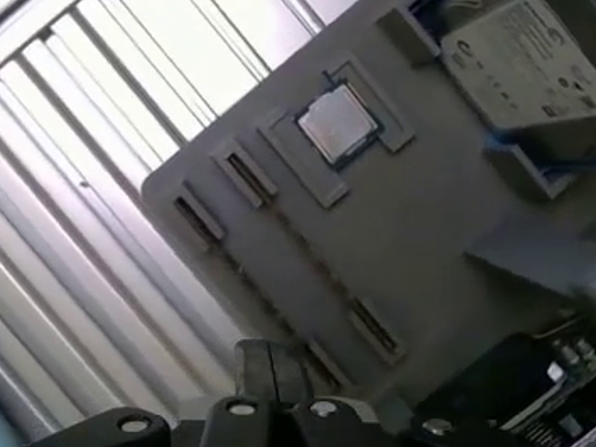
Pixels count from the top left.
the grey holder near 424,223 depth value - 380 mm
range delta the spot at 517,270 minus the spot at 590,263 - 56 mm
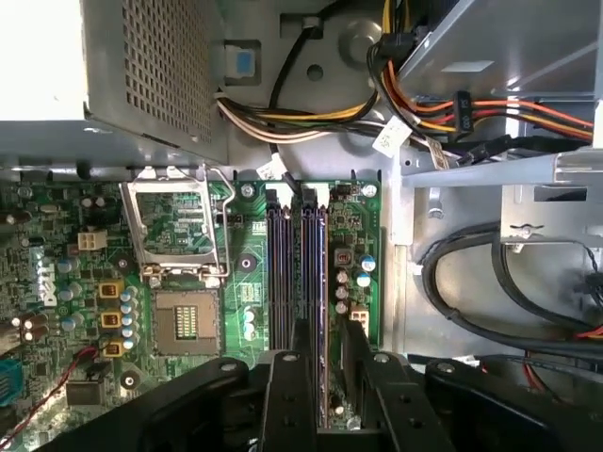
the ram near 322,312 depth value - 211 mm
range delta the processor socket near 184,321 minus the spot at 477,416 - 135 mm
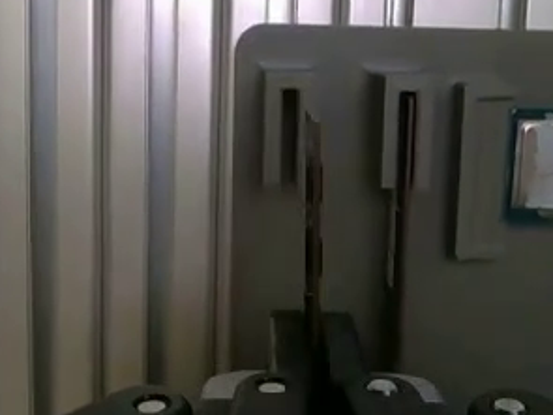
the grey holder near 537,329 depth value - 264 mm
